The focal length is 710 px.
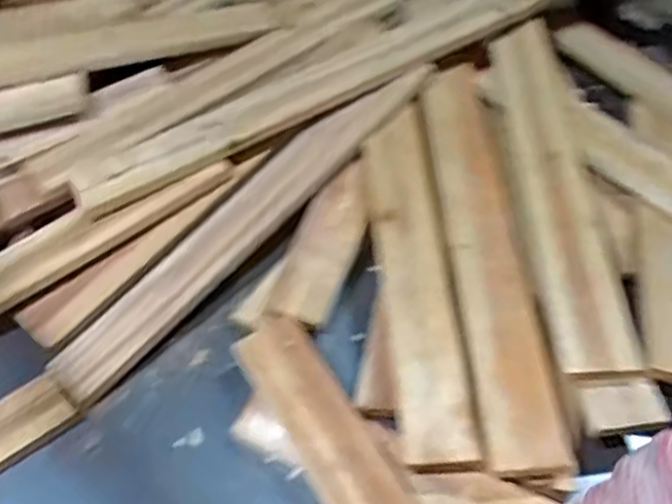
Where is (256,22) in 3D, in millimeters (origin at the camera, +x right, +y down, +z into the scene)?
(-97, -282, 874)

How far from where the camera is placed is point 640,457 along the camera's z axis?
448 mm

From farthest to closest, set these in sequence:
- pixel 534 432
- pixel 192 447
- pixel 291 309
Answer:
pixel 291 309, pixel 192 447, pixel 534 432

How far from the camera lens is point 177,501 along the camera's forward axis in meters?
0.59

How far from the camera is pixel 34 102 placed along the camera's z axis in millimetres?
776

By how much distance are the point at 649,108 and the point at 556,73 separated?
0.390 feet

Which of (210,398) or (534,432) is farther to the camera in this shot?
(210,398)

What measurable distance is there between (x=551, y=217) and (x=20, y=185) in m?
0.55

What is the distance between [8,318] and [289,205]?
0.30 m

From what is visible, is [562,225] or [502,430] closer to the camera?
[502,430]

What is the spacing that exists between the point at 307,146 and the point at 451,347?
9.94 inches

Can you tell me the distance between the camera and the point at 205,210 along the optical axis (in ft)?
2.40

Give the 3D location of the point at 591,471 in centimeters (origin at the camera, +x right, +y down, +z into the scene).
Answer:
(20.7, 17.8, 57.7)

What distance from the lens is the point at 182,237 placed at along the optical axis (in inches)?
29.08

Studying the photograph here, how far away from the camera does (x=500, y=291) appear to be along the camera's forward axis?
643 mm

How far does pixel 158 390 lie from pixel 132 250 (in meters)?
0.16

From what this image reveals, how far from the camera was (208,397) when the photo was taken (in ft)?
2.11

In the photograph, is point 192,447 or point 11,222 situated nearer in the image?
point 192,447

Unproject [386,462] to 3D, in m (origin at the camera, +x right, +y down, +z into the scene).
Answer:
(0.041, 0.170, 0.576)

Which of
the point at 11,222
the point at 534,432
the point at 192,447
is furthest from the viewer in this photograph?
the point at 11,222

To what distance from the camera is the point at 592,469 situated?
577 millimetres

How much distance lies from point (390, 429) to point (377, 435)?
0.041 feet

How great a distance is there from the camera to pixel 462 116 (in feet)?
2.57
